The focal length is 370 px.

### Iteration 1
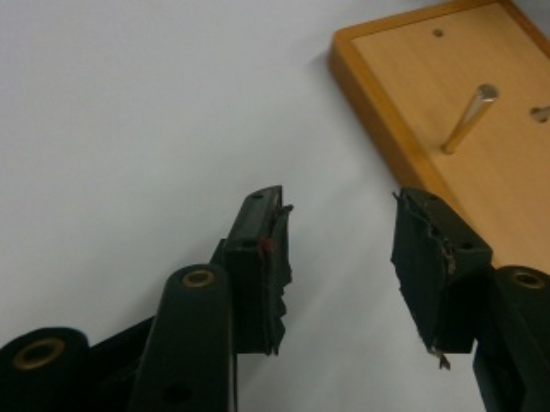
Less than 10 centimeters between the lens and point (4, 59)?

No.


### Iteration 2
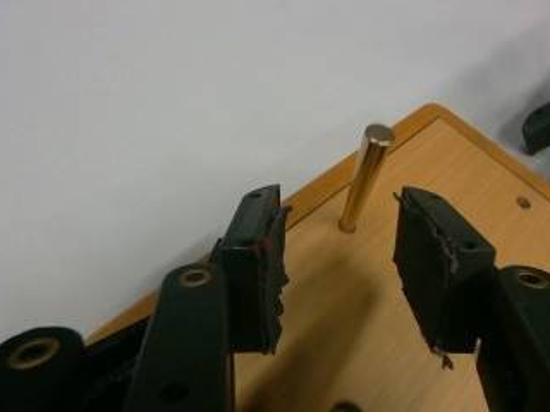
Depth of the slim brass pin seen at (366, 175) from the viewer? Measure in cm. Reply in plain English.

Somewhere near 8.8 centimeters.

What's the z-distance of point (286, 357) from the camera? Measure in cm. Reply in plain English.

9.6 centimeters or so.


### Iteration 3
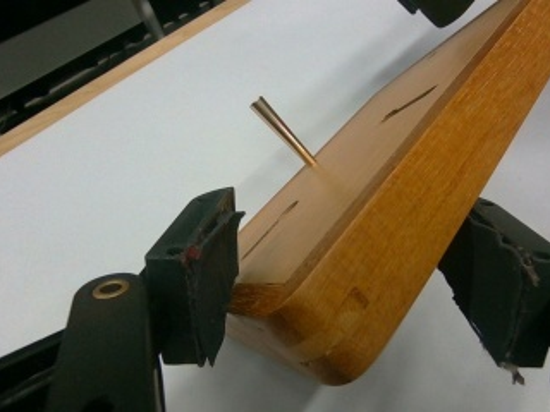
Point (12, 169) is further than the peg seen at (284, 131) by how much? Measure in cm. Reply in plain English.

Looks like 12.4 centimeters.

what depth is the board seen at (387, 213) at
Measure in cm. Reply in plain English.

6.3 centimeters, roughly.

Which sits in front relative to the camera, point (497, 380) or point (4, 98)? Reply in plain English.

point (497, 380)

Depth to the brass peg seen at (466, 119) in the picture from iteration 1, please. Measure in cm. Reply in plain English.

Looks like 14.5 centimeters.

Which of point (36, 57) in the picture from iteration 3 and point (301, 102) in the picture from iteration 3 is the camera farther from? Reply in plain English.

It would be point (36, 57) in the picture from iteration 3.

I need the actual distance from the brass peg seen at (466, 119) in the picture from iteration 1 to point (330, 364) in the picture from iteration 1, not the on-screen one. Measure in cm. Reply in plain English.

Approximately 11.3 centimeters.

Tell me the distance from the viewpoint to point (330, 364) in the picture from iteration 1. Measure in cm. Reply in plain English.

The depth is 14.5 centimeters.

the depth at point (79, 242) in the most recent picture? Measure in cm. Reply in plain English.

I'd say 22.4 centimeters.

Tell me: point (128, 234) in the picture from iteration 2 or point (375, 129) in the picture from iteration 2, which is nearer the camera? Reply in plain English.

Point (375, 129) in the picture from iteration 2 is nearer the lens.

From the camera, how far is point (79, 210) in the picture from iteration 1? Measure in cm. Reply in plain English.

17.0 centimeters or so.

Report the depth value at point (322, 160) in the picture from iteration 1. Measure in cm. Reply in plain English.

About 18.4 centimeters.

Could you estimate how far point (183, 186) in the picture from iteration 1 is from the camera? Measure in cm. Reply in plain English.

It's 17.6 centimeters away.

